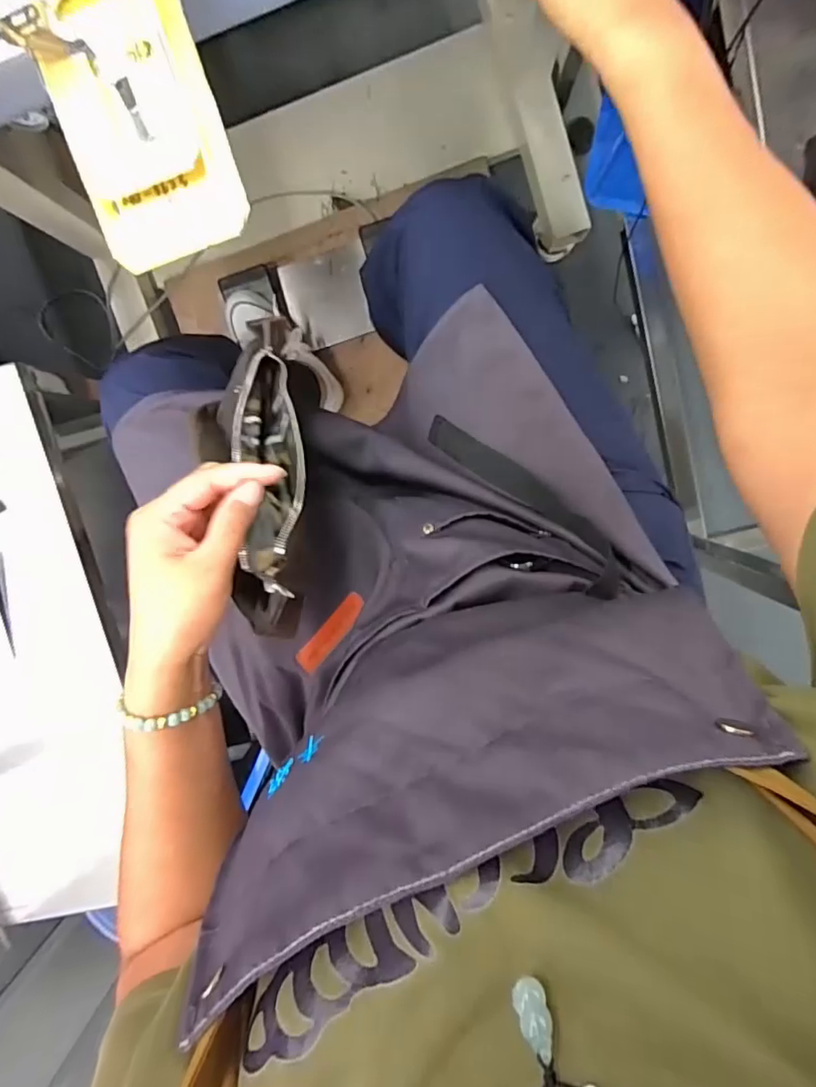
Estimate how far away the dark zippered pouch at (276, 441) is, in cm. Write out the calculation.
Endpoints: (253, 323), (284, 628)
Physical size ≈ 22.6 cm
Apparent size = √((284 - 253)² + (628 - 323)²) = 307 px
Focal length ≈ 560 px
Depth = focal length · physical size / apparent size = 560 · 22.6 / 307 = 41.2 cm
